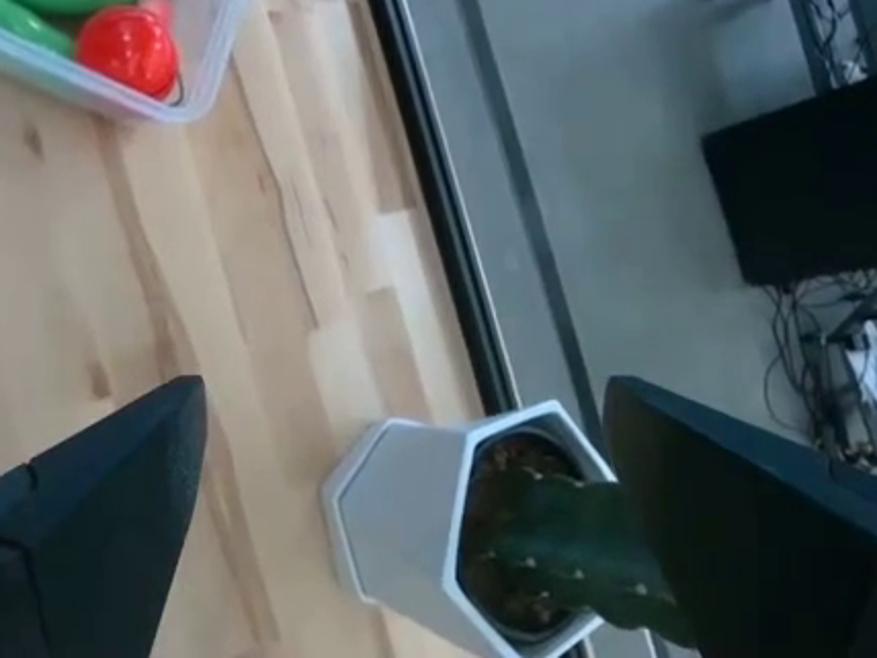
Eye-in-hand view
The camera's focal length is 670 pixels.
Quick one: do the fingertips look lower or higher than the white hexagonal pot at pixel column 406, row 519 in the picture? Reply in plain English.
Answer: In the picture, the fingertips appear higher than the white hexagonal pot at pixel column 406, row 519.
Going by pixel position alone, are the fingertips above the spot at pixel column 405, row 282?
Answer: No.
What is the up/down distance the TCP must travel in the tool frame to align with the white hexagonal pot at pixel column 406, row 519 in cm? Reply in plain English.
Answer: I'd say 19.0 centimetres down.
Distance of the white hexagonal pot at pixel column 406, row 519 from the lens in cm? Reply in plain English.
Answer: Approximately 36.6 centimetres.
